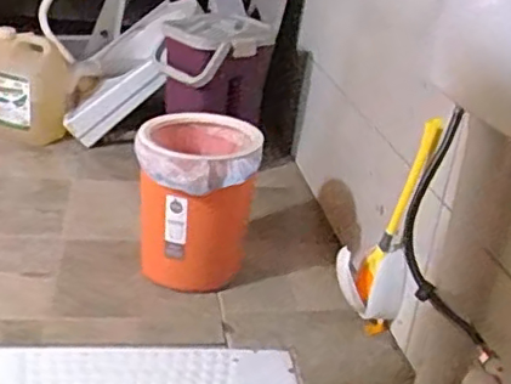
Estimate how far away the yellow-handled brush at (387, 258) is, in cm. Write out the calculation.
Edge pixels: (429, 119), (378, 333)
True size across the view: about 39.4 cm
Size in pixels = sqrt((429 - 378)^2 + (333 - 119)^2) = 220 px
Focal length: about 720 px
Depth = focal length * true size / size in pixels = 720 * 39.4 / 220 = 128.9 cm
